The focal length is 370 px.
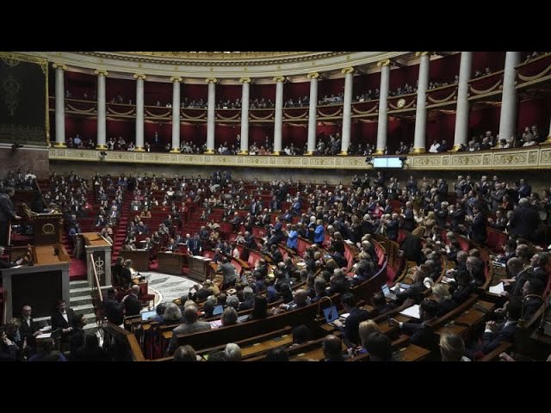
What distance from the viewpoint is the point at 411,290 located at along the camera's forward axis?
18.7ft

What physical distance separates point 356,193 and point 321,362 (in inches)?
565

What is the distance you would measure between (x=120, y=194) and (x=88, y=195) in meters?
1.82

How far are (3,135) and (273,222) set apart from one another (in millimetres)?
14017

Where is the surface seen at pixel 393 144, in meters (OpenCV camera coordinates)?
(7.83, -4.16, 24.95)

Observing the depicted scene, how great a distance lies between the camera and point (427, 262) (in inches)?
273

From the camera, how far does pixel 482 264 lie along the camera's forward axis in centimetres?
632

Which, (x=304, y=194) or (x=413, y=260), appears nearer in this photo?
(x=413, y=260)

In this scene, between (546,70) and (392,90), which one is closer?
(546,70)

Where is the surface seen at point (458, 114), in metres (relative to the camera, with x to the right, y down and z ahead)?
(8.61, -4.32, 17.64)

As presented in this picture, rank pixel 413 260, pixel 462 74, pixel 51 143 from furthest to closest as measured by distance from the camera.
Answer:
1. pixel 51 143
2. pixel 462 74
3. pixel 413 260

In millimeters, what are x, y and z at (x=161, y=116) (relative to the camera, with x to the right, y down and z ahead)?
(-8425, -6644, 27672)

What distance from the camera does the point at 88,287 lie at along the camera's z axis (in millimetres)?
11250

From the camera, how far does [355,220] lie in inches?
458

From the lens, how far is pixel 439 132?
74.2 feet

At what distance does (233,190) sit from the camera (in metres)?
22.0

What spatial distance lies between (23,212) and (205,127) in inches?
772

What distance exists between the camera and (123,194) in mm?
21594

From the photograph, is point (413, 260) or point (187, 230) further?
point (187, 230)

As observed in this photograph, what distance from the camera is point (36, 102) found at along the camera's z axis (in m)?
18.6

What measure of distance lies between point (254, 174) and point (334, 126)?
7023mm

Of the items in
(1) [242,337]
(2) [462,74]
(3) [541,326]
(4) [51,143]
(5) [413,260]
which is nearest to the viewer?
(3) [541,326]

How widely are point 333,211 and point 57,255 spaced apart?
9033mm
